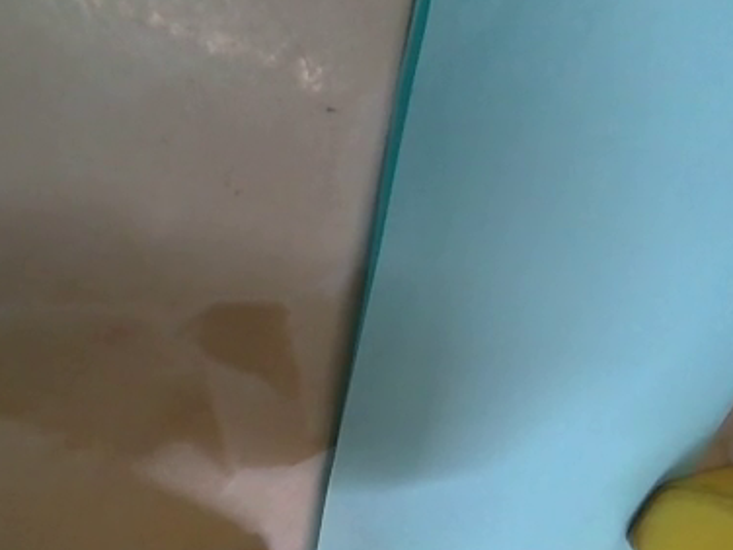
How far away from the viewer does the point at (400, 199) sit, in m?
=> Its depth is about 0.08 meters.
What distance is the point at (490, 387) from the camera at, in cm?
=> Maybe 10 centimeters.
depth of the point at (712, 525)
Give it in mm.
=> Looks like 141 millimeters.
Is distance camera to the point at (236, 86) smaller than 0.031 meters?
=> no
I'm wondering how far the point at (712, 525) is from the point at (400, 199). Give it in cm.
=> Approximately 10 centimeters.
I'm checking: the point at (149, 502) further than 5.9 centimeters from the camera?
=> yes
